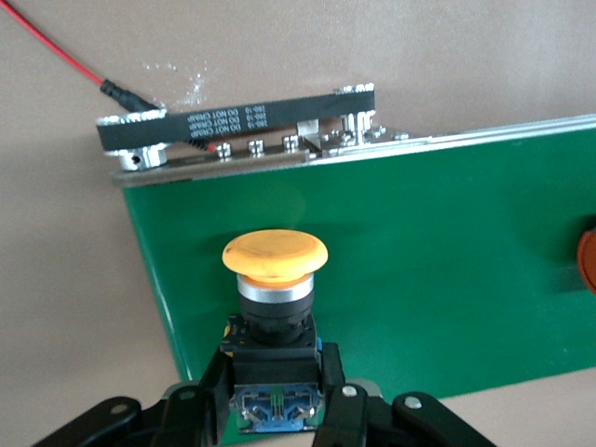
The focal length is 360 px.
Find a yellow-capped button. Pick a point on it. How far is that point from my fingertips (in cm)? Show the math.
Where the fingertips would meet: at (278, 364), depth: about 16.4 cm
Yellow-capped button: at (272, 256), depth: about 12.7 cm
Ahead = object depth - fingertip depth = 12.7 - 16.4 = -3.7 cm
Right of the fingertips: about 0.0 cm
Down from the fingertips: about -5.2 cm
Distance = sqrt(ahead^2 + right^2 + down^2) = sqrt((-3.7)^2 + 0.0^2 + (-5.2)^2) = 6.4 cm
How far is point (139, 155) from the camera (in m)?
0.142
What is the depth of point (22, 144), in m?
0.193
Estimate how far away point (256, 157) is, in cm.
15.0
